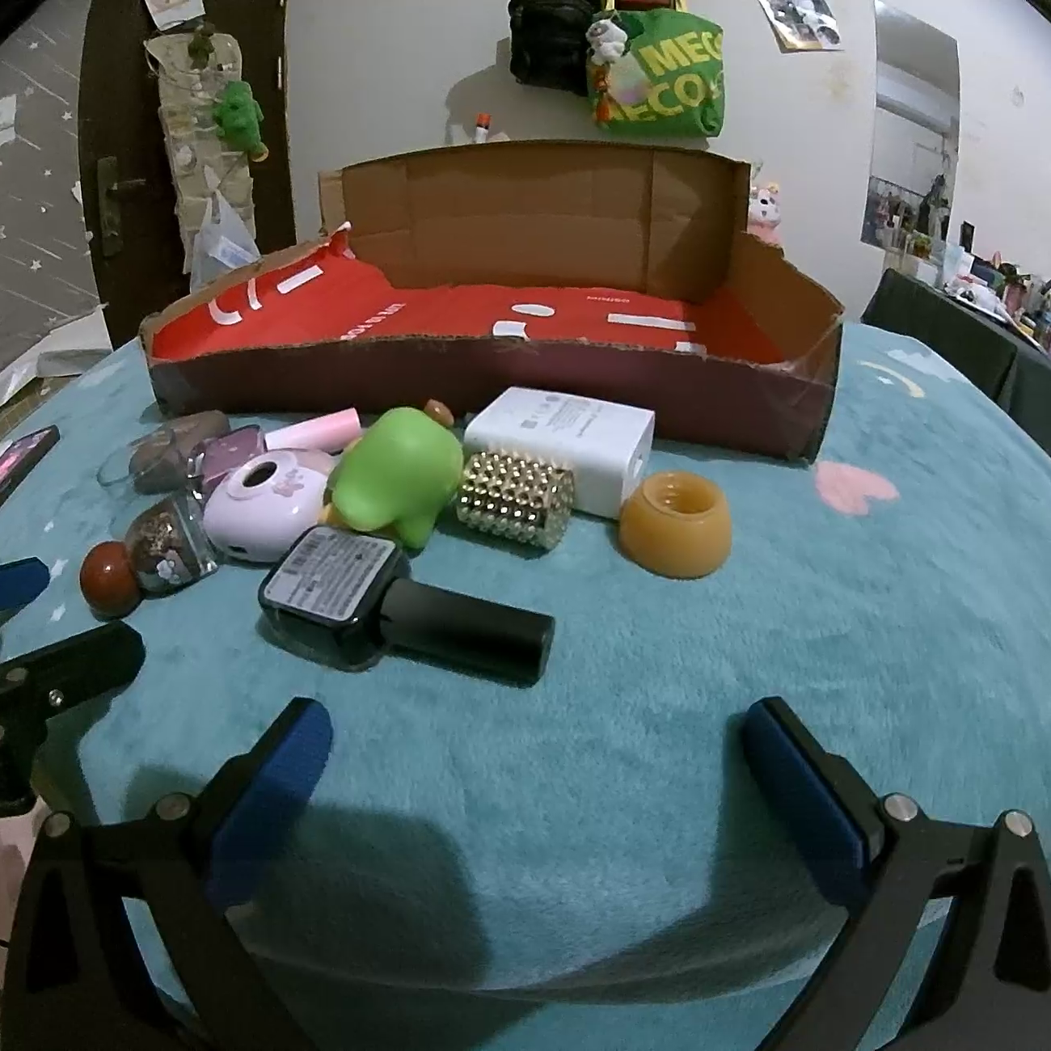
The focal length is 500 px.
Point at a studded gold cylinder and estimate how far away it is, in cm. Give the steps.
Pixel: (515, 498)
Edges: (504, 536), (526, 459)
Apparent span = √((526 − 504)² + (536 − 459)²) = 80 px
True span ≈ 2.5 cm
Depth = focal length × true span ÷ apparent span = 500 × 2.5 ÷ 80 = 15.6 cm
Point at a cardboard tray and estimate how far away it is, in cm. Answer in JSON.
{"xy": [596, 217], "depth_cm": 34.0}
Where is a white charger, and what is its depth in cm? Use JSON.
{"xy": [596, 439], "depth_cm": 15.8}
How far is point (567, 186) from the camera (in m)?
0.32
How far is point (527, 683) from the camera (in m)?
0.12
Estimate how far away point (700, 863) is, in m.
0.09
